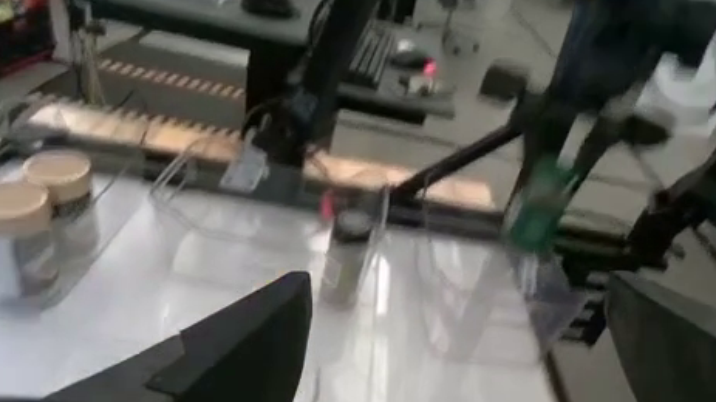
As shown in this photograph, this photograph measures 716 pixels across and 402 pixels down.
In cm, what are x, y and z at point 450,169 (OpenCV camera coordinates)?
(13.6, -4.6, 72.1)

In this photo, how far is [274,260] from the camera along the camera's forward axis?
0.657 meters

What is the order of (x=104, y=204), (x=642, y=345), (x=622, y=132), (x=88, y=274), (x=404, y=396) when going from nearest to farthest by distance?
(x=642, y=345), (x=622, y=132), (x=404, y=396), (x=88, y=274), (x=104, y=204)

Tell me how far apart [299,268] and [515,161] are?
0.372m

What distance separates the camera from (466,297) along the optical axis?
0.653 metres

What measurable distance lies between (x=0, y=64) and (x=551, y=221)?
3023 mm

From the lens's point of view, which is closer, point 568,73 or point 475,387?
point 568,73

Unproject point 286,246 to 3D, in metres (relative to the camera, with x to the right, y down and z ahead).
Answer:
(-0.092, 0.061, 0.682)

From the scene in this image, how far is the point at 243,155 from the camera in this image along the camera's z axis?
78.6 centimetres

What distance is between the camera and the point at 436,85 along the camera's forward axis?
1161 mm

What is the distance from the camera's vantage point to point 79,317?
1.763ft

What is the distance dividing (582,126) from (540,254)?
0.135 m

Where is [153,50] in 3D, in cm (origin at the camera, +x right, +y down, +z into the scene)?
(-130.8, -97.5, 340.4)

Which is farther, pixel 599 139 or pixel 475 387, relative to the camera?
pixel 475 387

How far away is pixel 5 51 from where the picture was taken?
2.691 metres

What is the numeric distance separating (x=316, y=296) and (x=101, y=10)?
2.496 ft

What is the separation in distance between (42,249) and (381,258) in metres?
0.380

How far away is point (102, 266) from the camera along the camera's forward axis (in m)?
0.601

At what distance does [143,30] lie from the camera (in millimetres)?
1038

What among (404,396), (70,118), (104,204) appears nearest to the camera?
(404,396)

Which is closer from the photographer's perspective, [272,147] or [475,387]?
[475,387]

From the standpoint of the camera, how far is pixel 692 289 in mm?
2369

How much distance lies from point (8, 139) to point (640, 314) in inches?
33.72
